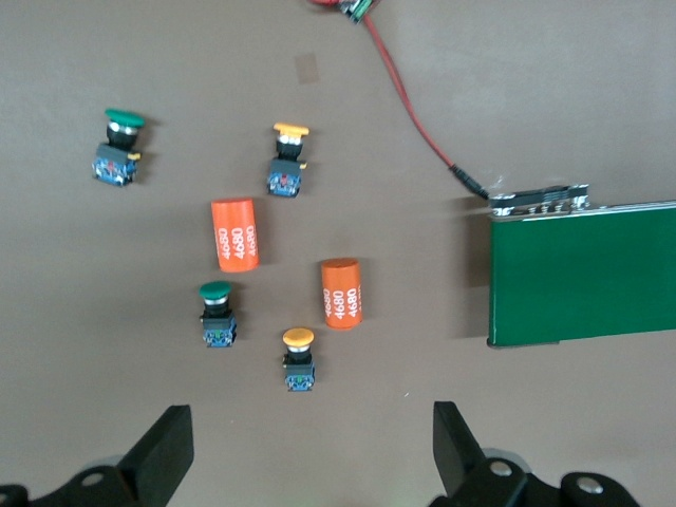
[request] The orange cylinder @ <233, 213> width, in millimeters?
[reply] 45 millimeters
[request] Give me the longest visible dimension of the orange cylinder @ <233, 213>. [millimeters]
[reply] My estimate is 81 millimeters.
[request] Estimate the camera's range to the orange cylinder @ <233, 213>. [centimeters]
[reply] Close to 45.6 centimeters.
